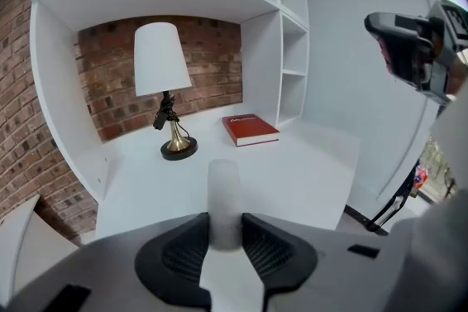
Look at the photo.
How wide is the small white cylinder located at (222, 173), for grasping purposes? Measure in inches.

1.2 inches

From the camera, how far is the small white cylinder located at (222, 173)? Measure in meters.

0.121 meters

